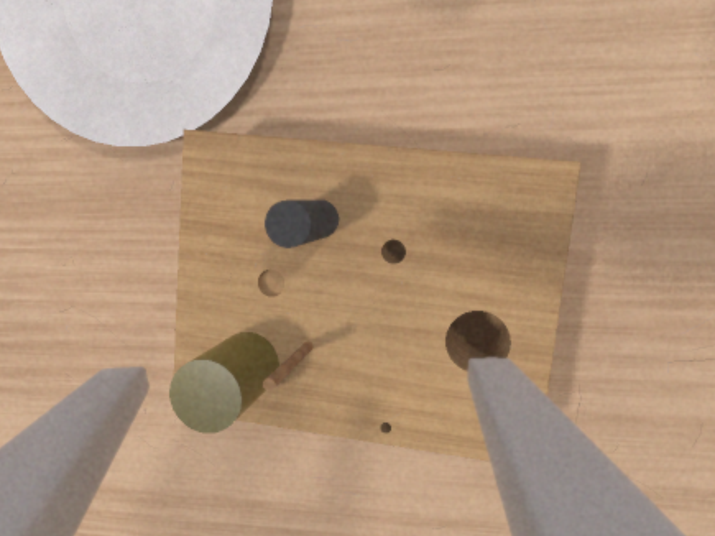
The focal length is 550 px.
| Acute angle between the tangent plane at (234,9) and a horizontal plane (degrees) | 21 deg |
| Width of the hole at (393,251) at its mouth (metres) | 0.010 m |
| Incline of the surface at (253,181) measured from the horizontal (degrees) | 0 deg |
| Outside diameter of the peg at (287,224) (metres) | 0.015 m |
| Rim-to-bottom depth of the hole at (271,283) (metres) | 0.005 m |
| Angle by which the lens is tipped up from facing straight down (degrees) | 13 deg |
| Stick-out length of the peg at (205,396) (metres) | 0.039 m |
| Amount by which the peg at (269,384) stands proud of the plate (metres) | 0.046 m |
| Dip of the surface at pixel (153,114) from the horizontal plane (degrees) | 16 deg |
